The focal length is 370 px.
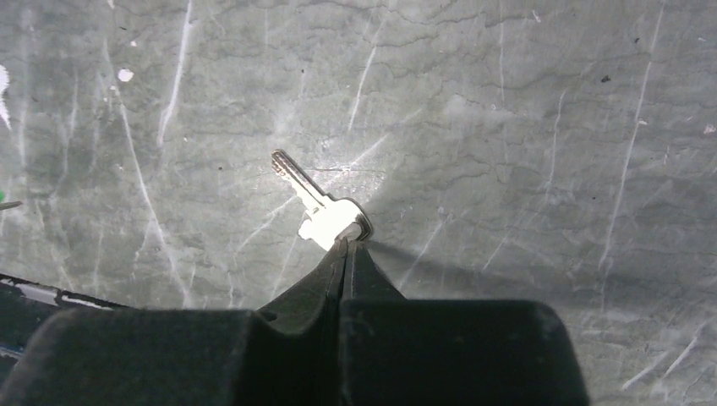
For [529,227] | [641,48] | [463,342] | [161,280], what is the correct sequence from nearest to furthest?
[463,342] → [641,48] → [529,227] → [161,280]

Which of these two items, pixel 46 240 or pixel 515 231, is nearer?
pixel 515 231

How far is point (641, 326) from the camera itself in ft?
0.451

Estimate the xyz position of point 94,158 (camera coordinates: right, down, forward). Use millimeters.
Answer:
(-137, -22, 184)

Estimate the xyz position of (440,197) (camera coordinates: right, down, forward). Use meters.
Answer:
(0.029, -0.002, 0.142)

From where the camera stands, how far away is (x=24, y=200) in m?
0.211

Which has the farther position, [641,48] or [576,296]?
[576,296]

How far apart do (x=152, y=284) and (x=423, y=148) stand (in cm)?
17.1

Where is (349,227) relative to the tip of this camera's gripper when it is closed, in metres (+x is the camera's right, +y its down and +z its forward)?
(-0.001, -0.007, 0.007)

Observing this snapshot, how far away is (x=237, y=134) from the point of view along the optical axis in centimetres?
15.6

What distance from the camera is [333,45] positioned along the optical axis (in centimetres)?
13.3

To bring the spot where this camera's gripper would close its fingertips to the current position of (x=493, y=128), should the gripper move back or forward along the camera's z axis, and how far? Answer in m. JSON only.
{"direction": "back", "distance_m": 0.022}

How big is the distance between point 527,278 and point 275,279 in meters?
0.114

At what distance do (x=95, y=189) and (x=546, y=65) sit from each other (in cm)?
21.7

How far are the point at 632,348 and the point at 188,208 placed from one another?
0.662 ft

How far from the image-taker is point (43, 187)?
20.2 cm

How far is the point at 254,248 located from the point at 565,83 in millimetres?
145

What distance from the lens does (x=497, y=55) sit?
0.119 meters

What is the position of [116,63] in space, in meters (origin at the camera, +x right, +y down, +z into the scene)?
(-0.110, -0.061, 0.161)

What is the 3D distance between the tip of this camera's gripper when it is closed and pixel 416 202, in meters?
0.032

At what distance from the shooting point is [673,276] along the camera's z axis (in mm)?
128

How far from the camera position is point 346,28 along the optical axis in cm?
12.9

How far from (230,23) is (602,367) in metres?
0.202

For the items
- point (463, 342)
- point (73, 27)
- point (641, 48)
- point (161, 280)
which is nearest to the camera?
point (463, 342)

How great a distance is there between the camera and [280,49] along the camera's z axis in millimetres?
139

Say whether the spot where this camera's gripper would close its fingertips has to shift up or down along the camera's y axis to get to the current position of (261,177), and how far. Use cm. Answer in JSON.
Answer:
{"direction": "up", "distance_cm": 2.9}

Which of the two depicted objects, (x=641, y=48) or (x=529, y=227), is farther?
(x=529, y=227)
